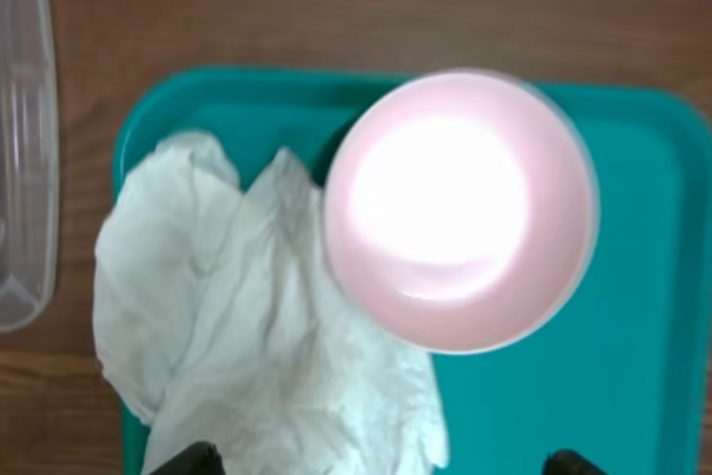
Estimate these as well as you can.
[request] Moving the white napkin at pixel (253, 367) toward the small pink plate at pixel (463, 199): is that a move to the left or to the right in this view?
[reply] right
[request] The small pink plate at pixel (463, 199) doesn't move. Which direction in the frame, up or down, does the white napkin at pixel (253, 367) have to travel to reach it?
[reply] up
